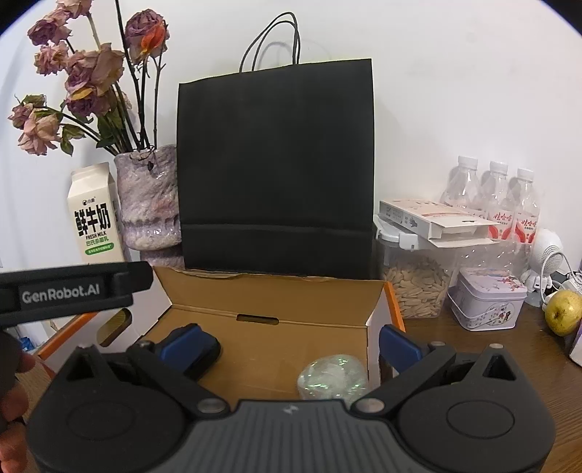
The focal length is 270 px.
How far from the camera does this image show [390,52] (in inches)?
11.64

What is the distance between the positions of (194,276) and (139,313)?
3.62 inches

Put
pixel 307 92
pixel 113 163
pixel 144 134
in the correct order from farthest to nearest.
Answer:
pixel 113 163 → pixel 144 134 → pixel 307 92

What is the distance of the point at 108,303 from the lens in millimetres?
108

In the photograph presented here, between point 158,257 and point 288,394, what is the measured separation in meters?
0.27

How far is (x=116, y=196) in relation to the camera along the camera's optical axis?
1.103 ft

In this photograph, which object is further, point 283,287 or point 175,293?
point 175,293

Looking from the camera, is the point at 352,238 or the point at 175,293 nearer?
the point at 352,238

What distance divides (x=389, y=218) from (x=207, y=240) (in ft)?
0.81

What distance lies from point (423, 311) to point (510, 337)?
0.470ft

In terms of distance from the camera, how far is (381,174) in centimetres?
37.9

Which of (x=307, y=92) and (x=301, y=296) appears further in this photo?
(x=301, y=296)

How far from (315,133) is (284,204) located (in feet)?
0.29

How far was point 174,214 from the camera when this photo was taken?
351mm

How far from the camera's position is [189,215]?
0.34 meters

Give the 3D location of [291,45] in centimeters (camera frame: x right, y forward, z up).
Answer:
(-0.2, 31.8, 33.4)

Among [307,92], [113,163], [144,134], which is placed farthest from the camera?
[113,163]

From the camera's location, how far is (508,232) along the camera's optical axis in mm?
320

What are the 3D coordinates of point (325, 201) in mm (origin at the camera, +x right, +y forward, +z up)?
(37, 295, 69)

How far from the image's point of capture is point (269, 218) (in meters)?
0.32

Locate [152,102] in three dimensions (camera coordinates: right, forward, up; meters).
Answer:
(-0.239, 0.359, 0.274)

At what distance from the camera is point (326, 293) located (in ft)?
1.04

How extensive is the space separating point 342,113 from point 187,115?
0.19m
